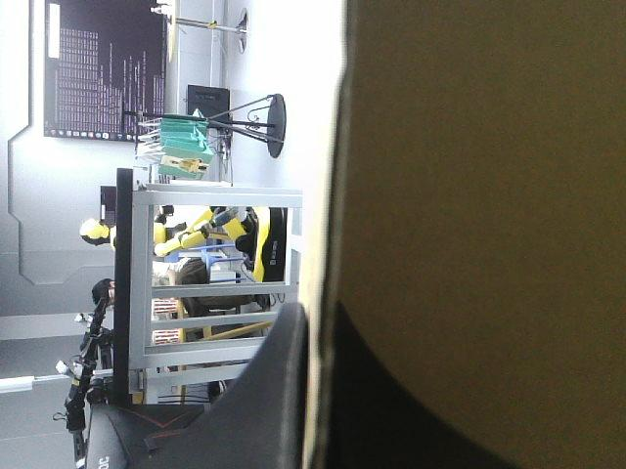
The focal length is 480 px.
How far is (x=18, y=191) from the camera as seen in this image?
15.327ft

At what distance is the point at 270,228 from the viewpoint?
3092 millimetres

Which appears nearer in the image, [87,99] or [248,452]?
[248,452]

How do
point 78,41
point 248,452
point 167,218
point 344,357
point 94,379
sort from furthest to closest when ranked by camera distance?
point 78,41 > point 167,218 > point 94,379 > point 344,357 > point 248,452

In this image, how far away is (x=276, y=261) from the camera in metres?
3.147

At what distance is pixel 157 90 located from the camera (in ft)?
16.147

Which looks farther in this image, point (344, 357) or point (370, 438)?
point (344, 357)

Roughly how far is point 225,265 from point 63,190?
2.194m

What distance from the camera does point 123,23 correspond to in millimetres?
4796

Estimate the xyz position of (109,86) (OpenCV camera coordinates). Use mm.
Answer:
(-1973, -1227, 4812)

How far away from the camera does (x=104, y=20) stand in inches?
186.88

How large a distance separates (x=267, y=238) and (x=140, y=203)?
1.642 m

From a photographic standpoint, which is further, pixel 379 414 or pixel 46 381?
pixel 46 381

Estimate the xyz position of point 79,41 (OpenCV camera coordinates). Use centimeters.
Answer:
(-221.2, -163.5, 471.7)

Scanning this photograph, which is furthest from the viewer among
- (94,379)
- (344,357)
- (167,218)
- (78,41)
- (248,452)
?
(78,41)

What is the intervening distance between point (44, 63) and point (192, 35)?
4.632 ft

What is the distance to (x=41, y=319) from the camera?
478.1 centimetres

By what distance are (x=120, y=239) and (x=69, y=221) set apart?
3762mm

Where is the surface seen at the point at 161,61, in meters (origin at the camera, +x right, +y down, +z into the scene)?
(-1.484, -1.511, 4.911)

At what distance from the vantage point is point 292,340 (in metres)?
0.095

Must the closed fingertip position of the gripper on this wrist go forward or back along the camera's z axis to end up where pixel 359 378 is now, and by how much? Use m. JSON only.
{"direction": "back", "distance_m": 0.038}

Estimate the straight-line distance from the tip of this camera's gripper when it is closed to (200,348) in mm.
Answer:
1692

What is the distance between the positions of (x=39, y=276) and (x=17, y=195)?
80.1cm

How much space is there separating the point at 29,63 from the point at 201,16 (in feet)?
5.490

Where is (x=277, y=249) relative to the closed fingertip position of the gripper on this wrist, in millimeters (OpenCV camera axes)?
(-208, 224, 3017)

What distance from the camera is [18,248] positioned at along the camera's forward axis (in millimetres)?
4701

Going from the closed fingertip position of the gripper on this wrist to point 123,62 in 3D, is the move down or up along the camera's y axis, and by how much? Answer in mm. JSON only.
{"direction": "up", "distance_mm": 1505}
